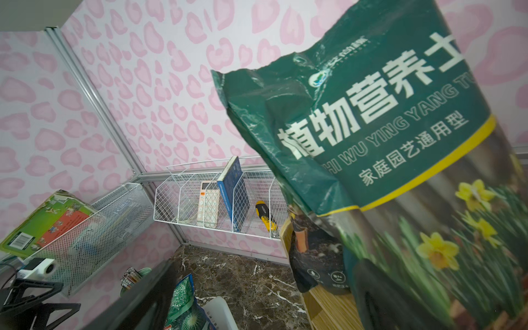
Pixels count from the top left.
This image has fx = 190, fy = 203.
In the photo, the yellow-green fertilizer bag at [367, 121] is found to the right of the gripper.
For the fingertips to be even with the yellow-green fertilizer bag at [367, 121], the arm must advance 3.6 in.
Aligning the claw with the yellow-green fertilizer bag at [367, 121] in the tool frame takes 3.4 in to the right and 2.0 in up.
